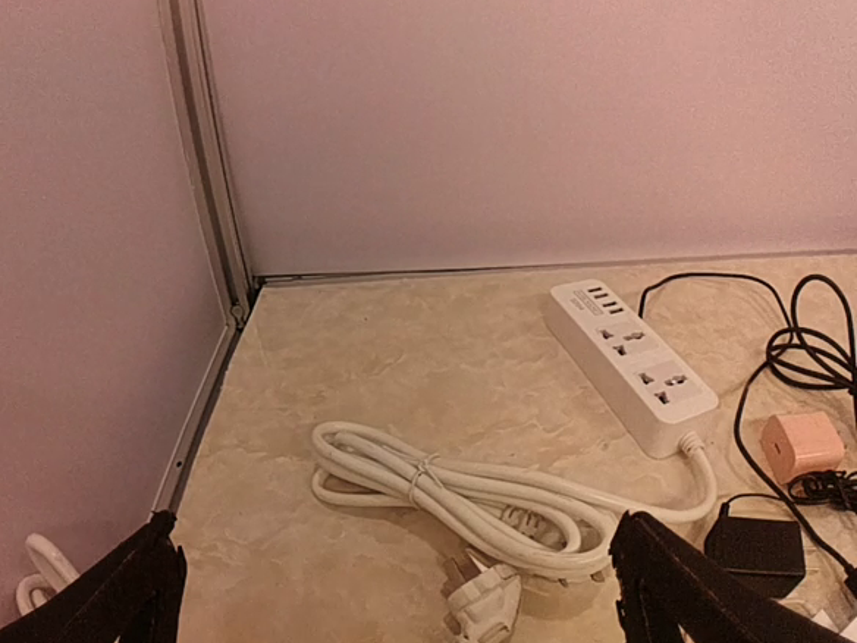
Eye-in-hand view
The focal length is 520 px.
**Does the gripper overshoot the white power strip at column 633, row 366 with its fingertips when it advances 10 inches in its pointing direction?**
Yes.

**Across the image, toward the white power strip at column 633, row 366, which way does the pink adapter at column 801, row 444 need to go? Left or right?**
Left.

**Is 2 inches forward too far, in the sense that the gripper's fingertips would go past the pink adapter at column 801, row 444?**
No.

